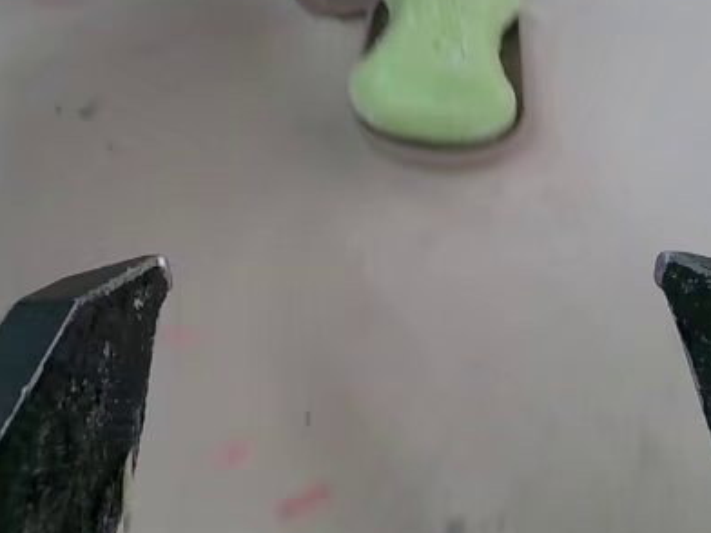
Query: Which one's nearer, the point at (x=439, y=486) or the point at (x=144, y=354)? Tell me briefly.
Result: The nearer one is the point at (x=144, y=354).
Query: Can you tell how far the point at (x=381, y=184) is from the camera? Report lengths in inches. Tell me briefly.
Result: Depth: 8.2 inches.
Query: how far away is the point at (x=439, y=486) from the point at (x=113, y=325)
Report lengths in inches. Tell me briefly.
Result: Roughly 3.5 inches in a straight line.
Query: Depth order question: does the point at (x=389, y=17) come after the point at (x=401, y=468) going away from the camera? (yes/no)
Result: yes
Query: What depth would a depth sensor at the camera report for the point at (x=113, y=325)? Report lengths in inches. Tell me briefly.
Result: Maybe 3.2 inches.
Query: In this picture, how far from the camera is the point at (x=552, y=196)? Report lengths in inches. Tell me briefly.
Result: Maybe 8.1 inches.
